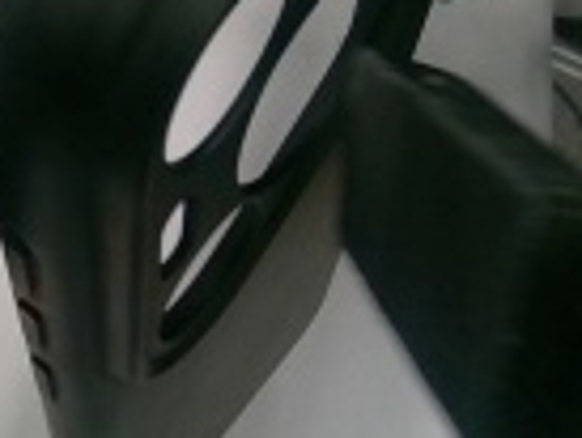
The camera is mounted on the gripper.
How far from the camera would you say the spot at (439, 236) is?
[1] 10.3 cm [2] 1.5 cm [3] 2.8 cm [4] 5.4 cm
[1]
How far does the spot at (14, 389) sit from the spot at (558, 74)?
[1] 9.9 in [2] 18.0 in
[1]
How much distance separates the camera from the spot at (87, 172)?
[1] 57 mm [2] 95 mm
[2]
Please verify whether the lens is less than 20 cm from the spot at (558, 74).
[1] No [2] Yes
[1]
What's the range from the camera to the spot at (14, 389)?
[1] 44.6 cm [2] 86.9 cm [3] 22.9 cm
[3]
